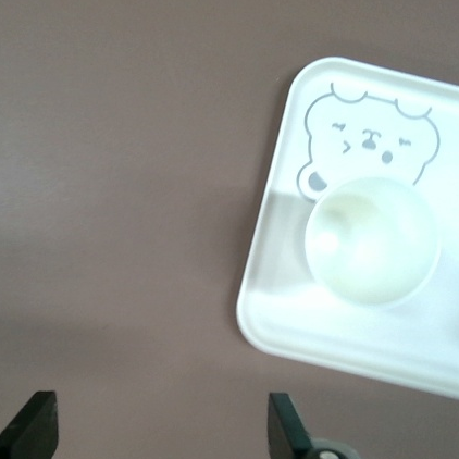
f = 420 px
Before grasping the cream bear tray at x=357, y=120, what lateral and vertical alignment move is needed in inches? Answer in JSON. Count right and down as positive.
Answer: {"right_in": 5.4, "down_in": -6.1}
Before grasping the white cup, what lateral and vertical alignment move is needed in inches? Answer in JSON. Positive means right and down.
Answer: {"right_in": 5.8, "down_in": -2.8}
With 4 inches more along my pointing direction, would I still be short of the cream bear tray? Answer in JSON.
Answer: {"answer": true}
How far should I advance the hand so its fingertips are level with the white cup in inches? Answer in JSON.
Answer: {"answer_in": 6.2}
